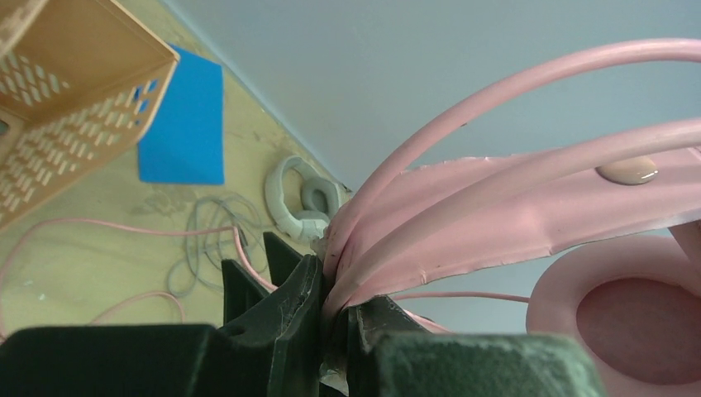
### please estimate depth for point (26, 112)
0.384 m.

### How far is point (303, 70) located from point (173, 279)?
0.451 m.

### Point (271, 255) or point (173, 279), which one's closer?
Point (271, 255).

